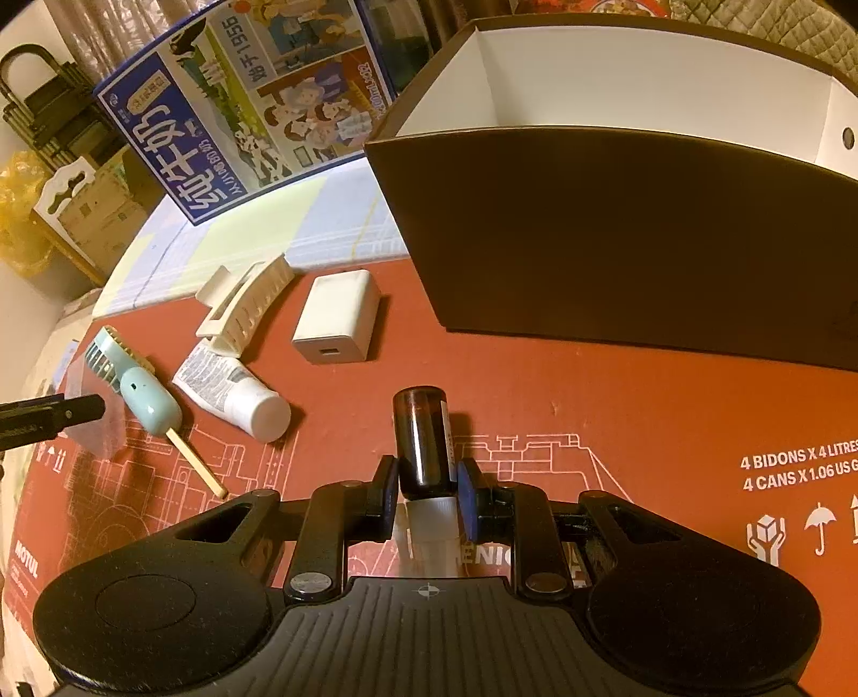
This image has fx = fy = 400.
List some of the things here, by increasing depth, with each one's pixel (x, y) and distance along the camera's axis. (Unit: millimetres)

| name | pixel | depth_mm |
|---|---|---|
| brown box | [598, 177] | 113 |
| white power adapter | [336, 323] | 220 |
| white tube | [222, 386] | 227 |
| light blue plastic brush | [130, 375] | 238 |
| cardboard box | [239, 101] | 287 |

